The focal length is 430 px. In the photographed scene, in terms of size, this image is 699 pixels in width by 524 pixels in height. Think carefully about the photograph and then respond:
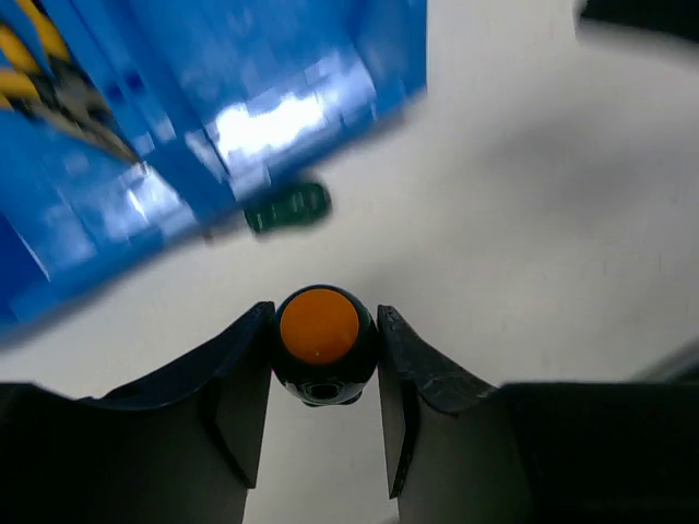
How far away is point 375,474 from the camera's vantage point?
1.193ft

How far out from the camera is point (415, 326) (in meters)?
0.35

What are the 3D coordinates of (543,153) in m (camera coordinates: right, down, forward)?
(0.163, -0.091, 0.343)

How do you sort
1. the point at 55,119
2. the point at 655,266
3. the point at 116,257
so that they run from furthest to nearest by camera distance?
the point at 655,266 > the point at 55,119 > the point at 116,257

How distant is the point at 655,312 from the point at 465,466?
419mm

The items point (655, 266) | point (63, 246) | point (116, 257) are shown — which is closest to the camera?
point (116, 257)

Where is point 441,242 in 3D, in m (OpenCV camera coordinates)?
(0.080, -0.019, 0.343)

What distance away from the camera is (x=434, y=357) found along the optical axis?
0.10m

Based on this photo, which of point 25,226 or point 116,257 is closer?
point 116,257

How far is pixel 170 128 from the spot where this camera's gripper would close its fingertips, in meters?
0.13

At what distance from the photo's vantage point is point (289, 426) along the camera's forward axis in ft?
1.14

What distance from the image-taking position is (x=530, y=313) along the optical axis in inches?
14.19

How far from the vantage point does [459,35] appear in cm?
32.3

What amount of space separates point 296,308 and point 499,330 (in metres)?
0.28

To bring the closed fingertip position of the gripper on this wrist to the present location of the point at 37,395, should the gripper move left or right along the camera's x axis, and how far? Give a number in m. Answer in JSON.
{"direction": "left", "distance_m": 0.021}

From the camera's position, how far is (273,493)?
0.35m

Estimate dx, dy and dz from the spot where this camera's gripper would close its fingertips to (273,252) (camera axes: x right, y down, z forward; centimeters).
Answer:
(-4.6, -2.7, 17.9)

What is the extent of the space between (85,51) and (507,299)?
0.33m

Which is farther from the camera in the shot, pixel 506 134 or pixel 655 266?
pixel 655 266

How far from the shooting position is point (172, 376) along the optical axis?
3.28 inches

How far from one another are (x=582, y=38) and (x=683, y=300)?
0.796ft

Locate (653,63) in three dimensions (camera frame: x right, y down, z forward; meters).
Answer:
(0.253, -0.164, 0.343)

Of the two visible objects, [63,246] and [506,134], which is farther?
[506,134]

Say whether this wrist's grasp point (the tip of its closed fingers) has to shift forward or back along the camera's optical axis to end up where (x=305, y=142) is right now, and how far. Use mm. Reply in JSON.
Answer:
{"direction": "forward", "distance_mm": 120}

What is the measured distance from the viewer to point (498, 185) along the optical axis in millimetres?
342

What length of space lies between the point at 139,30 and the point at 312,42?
0.12m

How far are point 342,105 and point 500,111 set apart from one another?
0.412 ft
